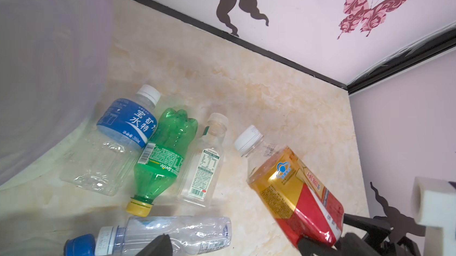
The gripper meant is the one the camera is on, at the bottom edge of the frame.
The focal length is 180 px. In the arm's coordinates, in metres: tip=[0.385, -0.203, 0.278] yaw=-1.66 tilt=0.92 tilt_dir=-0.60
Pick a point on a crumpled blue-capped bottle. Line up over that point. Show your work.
Crumpled blue-capped bottle: pixel (203, 232)
Where the gripper would land: (172, 218)
Offset right in the image: about 0.045 m
Offset up in the image: about -0.021 m
Image right, in the arm's axes = (cos(yaw), sin(yaw)) = (cos(-1.66), sin(-1.66)) = (-0.089, -0.996)
Image up, in the arm's axes = (-sin(yaw), cos(yaw)) = (0.996, -0.089)
Move = offset right * image right + offset up * image up = 0.045 * (-0.089, -0.996) + (-0.021) * (0.996, -0.089) = (-0.025, -0.043) m
Target = tip + move = (0.385, -0.203) + (-0.025, -0.043) = (0.360, -0.246) m
Distance to move = sqrt((-0.025)^2 + (-0.043)^2) = 0.050 m
Already lined up (within 0.02 m)? 0.050 >= 0.02, so no
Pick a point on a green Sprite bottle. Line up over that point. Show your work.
Green Sprite bottle: pixel (163, 159)
Where the gripper would land: (172, 218)
Offset right in the image: about -0.027 m
Offset up in the image: about 0.079 m
Image right, in the arm's axes = (cos(yaw), sin(yaw)) = (cos(-1.66), sin(-1.66)) = (-0.089, -0.996)
Image up, in the arm's axes = (-sin(yaw), cos(yaw)) = (0.996, -0.089)
Move = offset right * image right + offset up * image up = -0.027 * (-0.089, -0.996) + 0.079 * (0.996, -0.089) = (0.081, 0.020) m
Target = tip + move = (0.385, -0.203) + (0.081, 0.020) = (0.466, -0.183) m
Distance to move = sqrt(0.081^2 + 0.020^2) = 0.083 m
Already lined up (within 0.02 m)? 0.083 >= 0.02, so no
